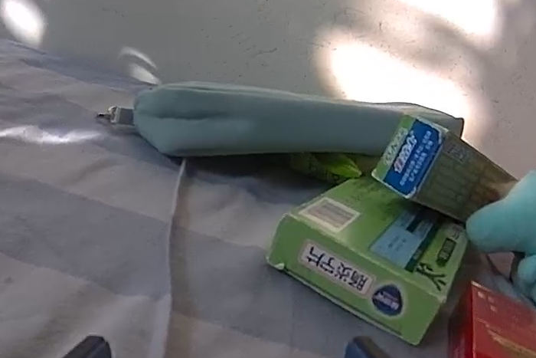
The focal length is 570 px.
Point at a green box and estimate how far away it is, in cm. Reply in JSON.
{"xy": [377, 253], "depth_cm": 24.1}
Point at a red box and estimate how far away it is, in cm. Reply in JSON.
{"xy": [504, 343], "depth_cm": 21.7}
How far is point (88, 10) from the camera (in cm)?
46.4
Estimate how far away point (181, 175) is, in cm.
31.2
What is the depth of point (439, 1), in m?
0.433
